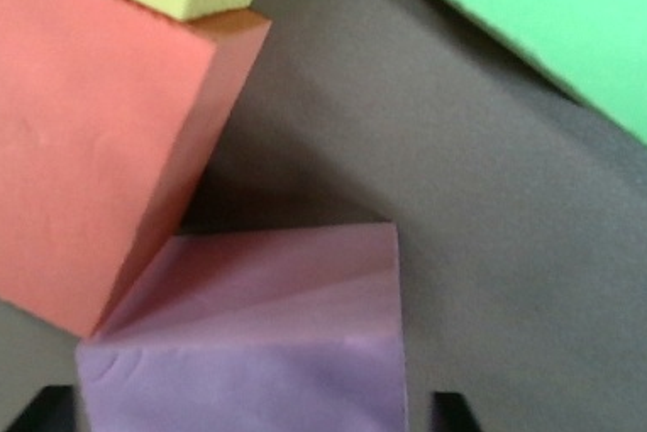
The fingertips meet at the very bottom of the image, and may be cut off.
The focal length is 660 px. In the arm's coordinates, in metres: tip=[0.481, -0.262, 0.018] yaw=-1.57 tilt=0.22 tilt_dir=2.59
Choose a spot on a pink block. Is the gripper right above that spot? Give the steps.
Pink block: pixel (19, 107)
Going straight down, the gripper lands at: (253, 430)
Error right in the picture ≈ -0.031 m
Error up in the picture ≈ 0.088 m
Picture right, in the arm's axes = (cos(yaw), sin(yaw)) = (cos(-1.57), sin(-1.57)) = (0.001, -1.000)
Picture up, in the arm's axes = (-sin(yaw), cos(yaw)) = (1.000, 0.001)
Move = error right × picture right + error up × picture up = -0.031 × (0.001, -1.000) + 0.088 × (1.000, 0.001) = (0.088, 0.031) m
New position = tip + move = (0.481, -0.262) + (0.088, 0.031) = (0.569, -0.231) m
Length of the move = √(0.088² + 0.031²) = 0.093 m
Lined up (within 0.02 m)? 0.093 ≥ 0.02, so no
